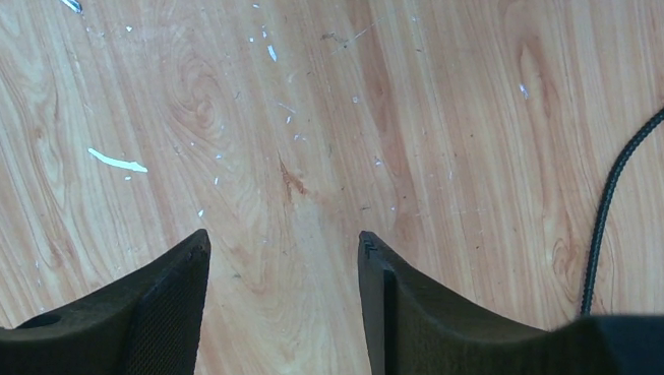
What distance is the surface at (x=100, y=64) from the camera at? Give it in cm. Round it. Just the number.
23
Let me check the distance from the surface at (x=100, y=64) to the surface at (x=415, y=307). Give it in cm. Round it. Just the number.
22
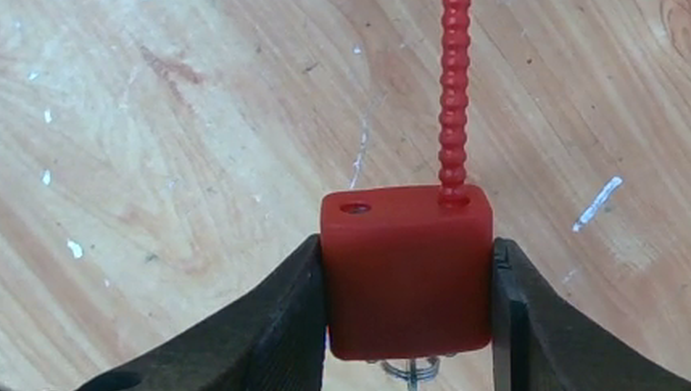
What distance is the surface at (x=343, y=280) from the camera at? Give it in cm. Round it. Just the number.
13
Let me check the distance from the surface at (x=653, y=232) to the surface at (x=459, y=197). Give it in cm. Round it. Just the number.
15
